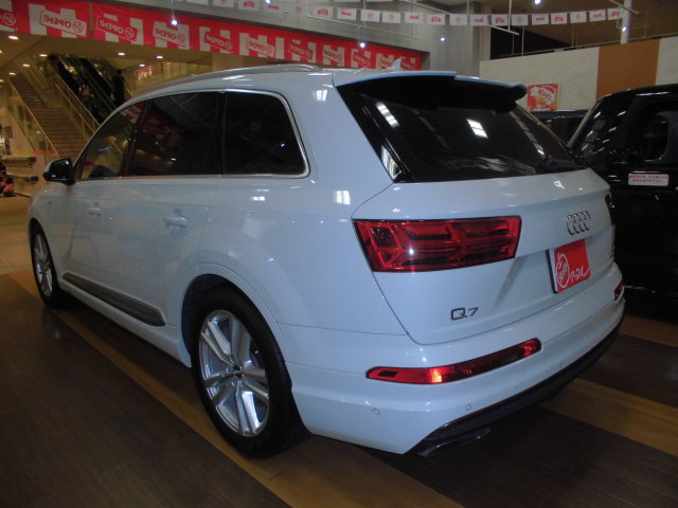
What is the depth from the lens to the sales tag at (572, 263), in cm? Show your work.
Edges: (565, 244), (573, 286)
Actual size parallel to the image plane ≈ 16.7 cm
Size in the image = √((573 - 565)² + (286 - 244)²) = 43 px
Focal length ≈ 510 px
Depth = focal length × actual size / size in the image = 510 × 16.7 / 43 = 198.1 cm
